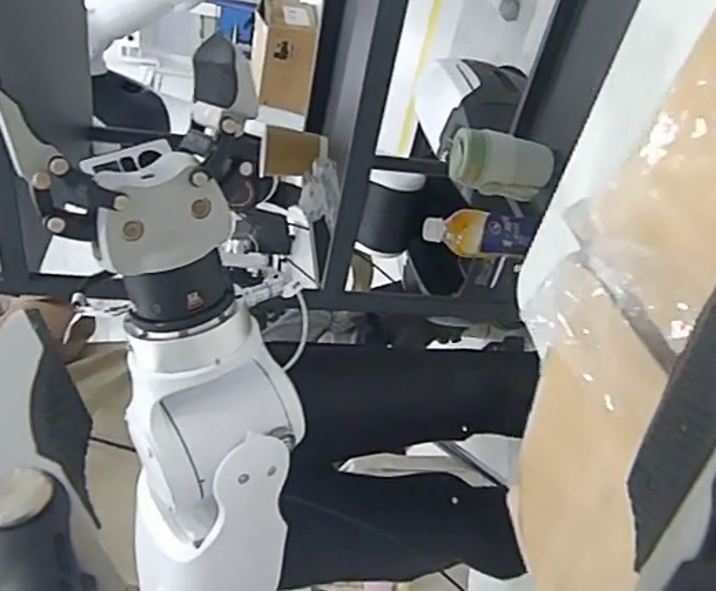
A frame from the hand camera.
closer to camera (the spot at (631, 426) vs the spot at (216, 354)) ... the spot at (631, 426)
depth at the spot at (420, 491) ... 38 in
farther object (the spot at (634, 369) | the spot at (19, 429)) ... the spot at (634, 369)
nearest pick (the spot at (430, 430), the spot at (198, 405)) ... the spot at (198, 405)
